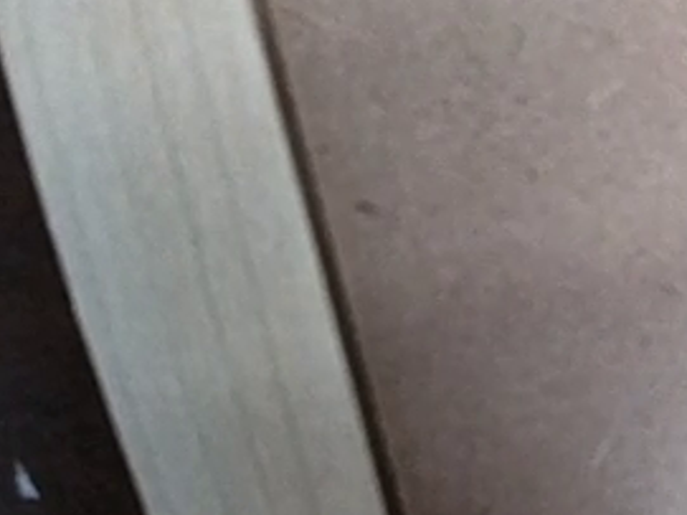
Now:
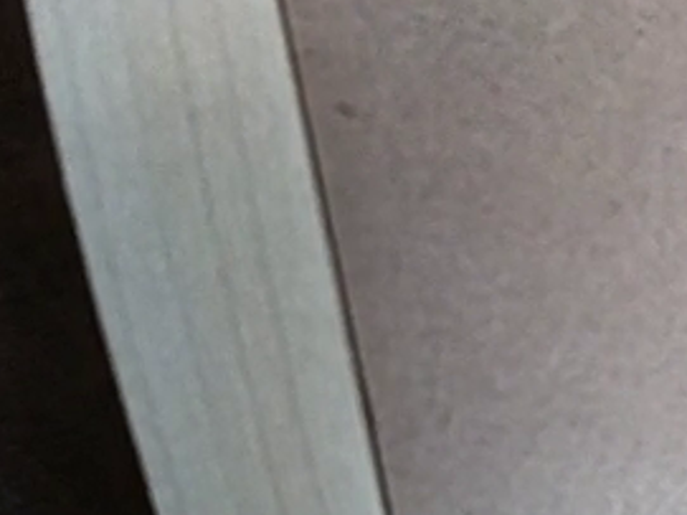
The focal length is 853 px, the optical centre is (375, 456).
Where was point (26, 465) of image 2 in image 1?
out of view
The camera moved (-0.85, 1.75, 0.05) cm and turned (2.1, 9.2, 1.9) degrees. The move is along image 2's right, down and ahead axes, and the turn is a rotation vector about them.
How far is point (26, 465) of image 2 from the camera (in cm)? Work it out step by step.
In image 1: out of view, so can't triangulate
Estimated depth ≈ 8.5 cm
